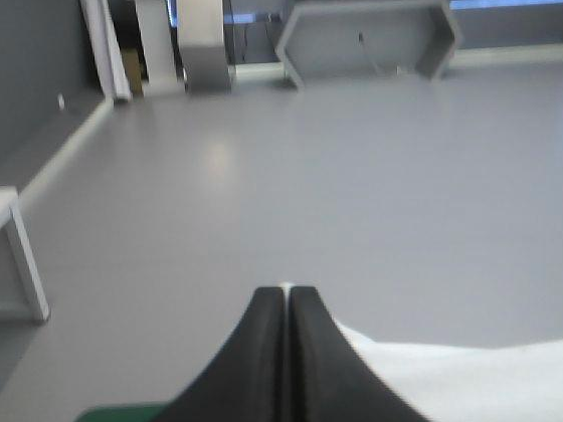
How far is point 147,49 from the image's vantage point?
209.76 inches

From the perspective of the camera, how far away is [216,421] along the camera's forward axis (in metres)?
0.067

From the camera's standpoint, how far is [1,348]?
214.3cm

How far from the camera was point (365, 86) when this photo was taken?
4.982 metres

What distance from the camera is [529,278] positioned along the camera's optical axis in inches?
85.01

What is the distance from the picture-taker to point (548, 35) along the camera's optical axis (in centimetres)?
542.3

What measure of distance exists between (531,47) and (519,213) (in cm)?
369.9

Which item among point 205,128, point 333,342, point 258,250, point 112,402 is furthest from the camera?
point 205,128

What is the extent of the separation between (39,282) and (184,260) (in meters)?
0.656

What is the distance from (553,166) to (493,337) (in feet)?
5.543

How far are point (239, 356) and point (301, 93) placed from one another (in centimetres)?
499.6

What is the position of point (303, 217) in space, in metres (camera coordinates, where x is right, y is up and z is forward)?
(0.122, -0.036, 2.792)

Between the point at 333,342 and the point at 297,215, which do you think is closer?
the point at 333,342

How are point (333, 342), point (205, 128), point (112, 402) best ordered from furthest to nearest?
point (205, 128) > point (112, 402) > point (333, 342)

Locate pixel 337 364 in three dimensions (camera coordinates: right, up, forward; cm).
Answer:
(0.9, -2.5, 8.3)

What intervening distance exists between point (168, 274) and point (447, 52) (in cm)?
382.2

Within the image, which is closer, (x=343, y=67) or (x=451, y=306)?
(x=451, y=306)

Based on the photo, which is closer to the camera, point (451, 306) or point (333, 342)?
point (333, 342)

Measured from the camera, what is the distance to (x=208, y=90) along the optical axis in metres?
5.258

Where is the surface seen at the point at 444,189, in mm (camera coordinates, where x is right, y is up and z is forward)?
(962, 128, 2928)

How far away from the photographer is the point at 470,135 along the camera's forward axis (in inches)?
142.61

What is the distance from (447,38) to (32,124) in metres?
3.931

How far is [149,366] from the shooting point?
194.6 cm
